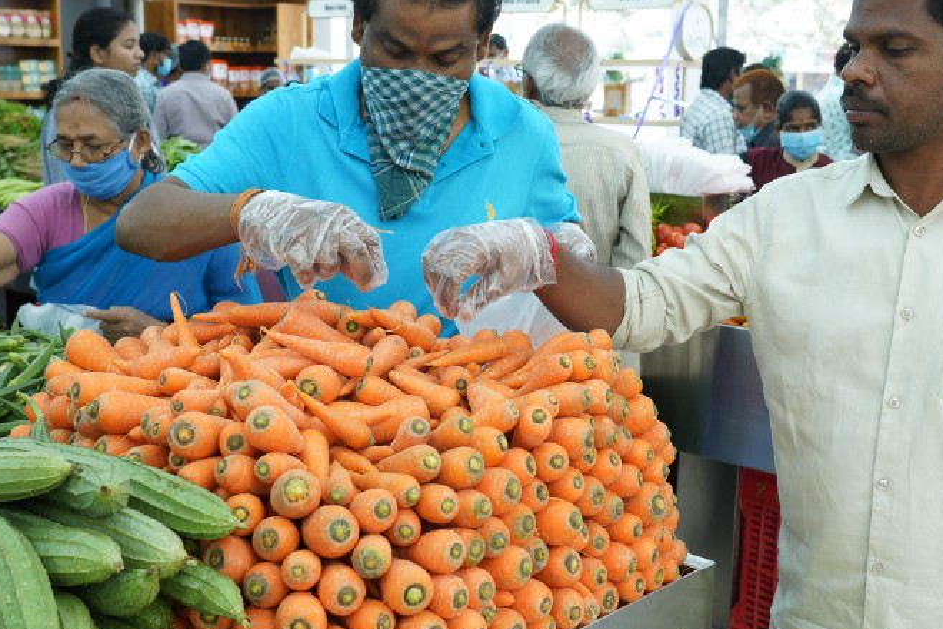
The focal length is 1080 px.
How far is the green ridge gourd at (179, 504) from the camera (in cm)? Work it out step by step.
Edges: (119, 461), (239, 521)
Actual size ≈ 15.1 cm
Size in pixels = √((239 - 119)² + (521 - 461)²) = 134 px
Depth = focal length · actual size / size in pixels = 1080 · 15.1 / 134 = 121.7 cm
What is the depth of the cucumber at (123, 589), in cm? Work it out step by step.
Edges: (89, 607), (158, 577)
Actual size ≈ 7.9 cm
Size in pixels = √((158 - 89)² + (607 - 577)²) = 75 px
Depth = focal length · actual size / size in pixels = 1080 · 7.9 / 75 = 113.8 cm
